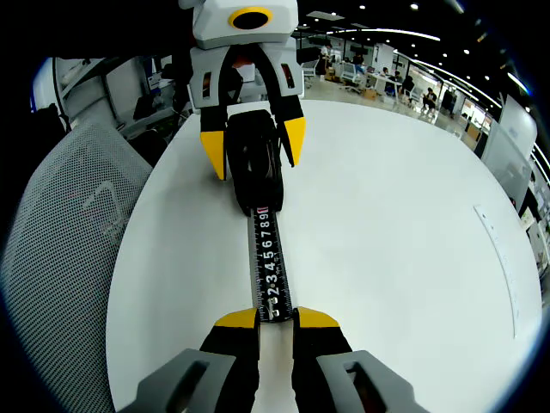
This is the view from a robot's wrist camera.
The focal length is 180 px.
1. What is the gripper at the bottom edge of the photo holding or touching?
Its fingertips are at the free end of a black measuring tape with white numbers, and seem to be gripping or touching it.
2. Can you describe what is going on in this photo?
Two grippers with yellow-tipped fingers are working over a white table, with a black tape measure stretched between them. A mesh chair stands beside the table on the left. In the background is an open office with desks, chairs and a few people.
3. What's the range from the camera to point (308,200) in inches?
About 7.7 inches.
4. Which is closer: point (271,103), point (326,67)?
Point (271,103).
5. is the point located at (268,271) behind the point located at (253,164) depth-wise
No.
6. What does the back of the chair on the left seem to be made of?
It seems to be made of a grey mesh fabric.
